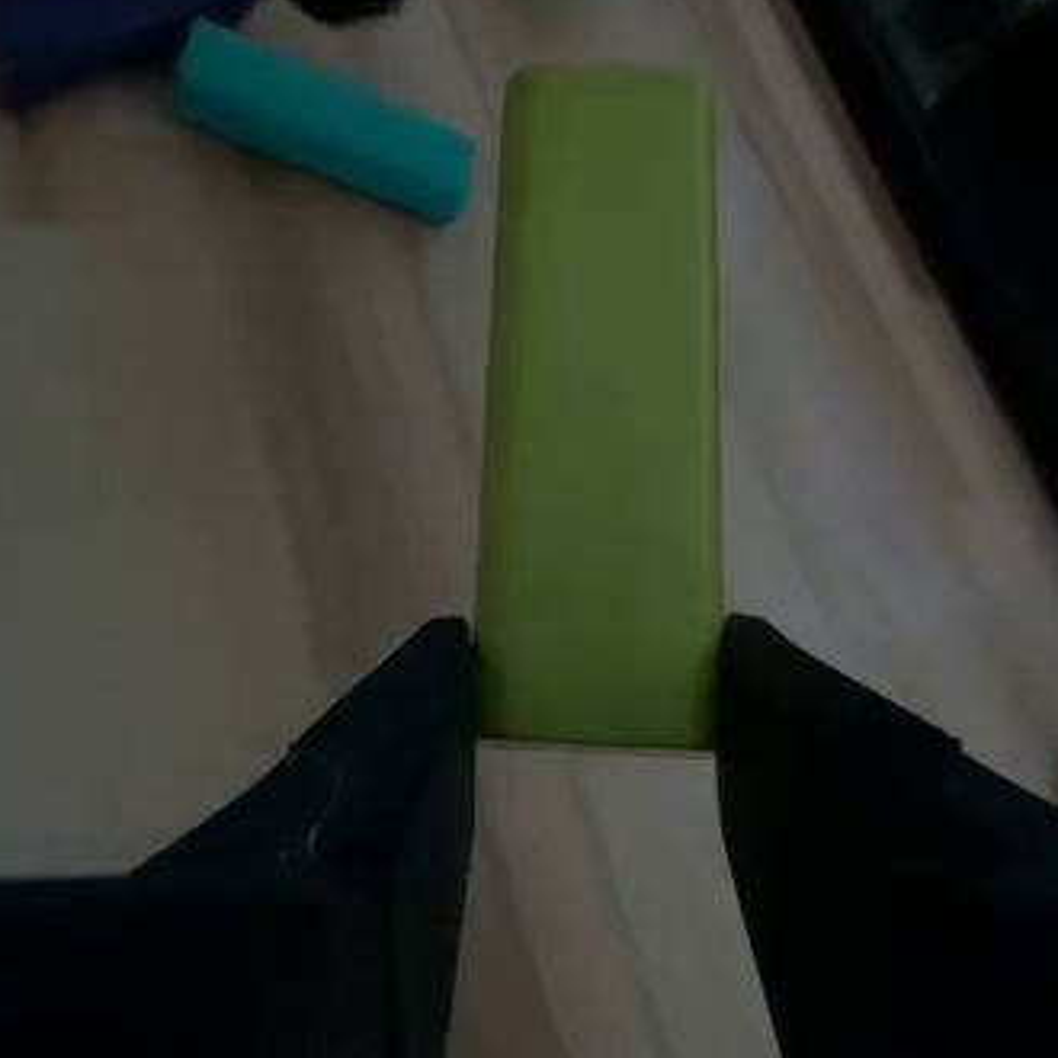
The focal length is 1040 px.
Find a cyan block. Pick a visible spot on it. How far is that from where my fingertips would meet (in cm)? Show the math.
Where the fingertips would meet: at (588, 666), depth: about 10.9 cm
Cyan block: at (322, 123), depth: about 25.3 cm
Forward = object depth - fingertip depth = 25.3 - 10.9 = 14.4 cm
Right of the fingertips: about -5.1 cm
Down from the fingertips: about -10.8 cm
Total distance = sqrt(forward^2 + right^2 + down^2) = sqrt(14.4^2 + (-5.1)^2 + (-10.8)^2) = 18.7 cm
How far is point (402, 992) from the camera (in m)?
0.064
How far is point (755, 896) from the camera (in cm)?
8.9
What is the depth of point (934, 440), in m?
0.341
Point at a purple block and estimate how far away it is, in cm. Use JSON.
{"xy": [97, 8], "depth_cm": 23.5}
